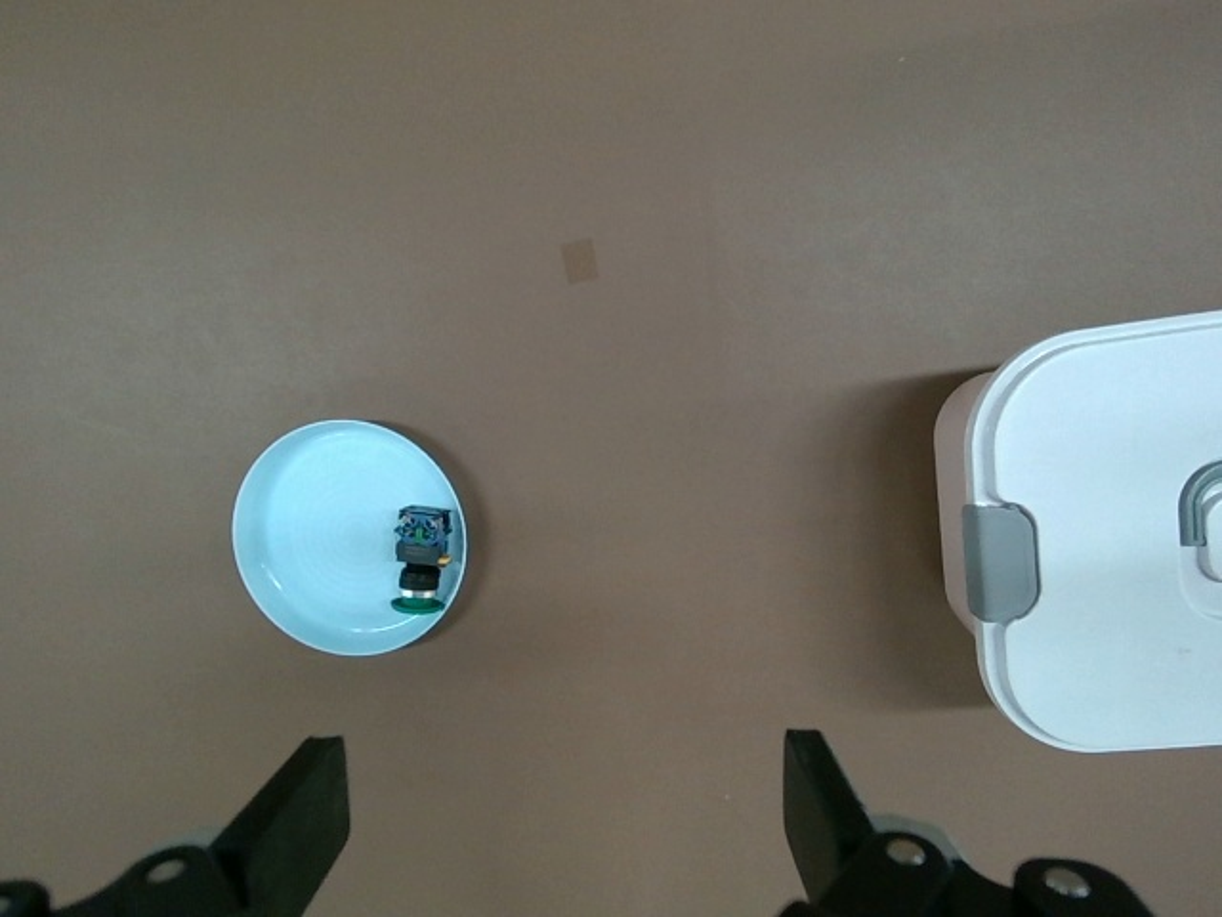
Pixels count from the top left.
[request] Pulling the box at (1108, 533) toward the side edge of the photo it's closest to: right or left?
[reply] right
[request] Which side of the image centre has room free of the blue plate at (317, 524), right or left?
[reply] right
